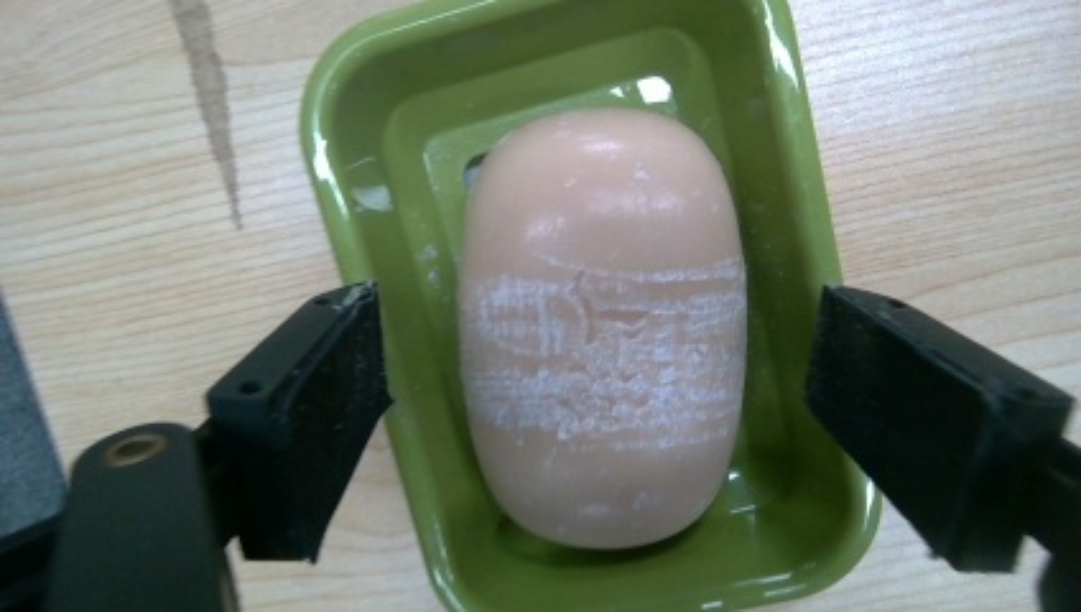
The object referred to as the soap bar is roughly 8.3 cm long.
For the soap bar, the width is 5.3 cm.
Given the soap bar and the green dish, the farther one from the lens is the green dish.
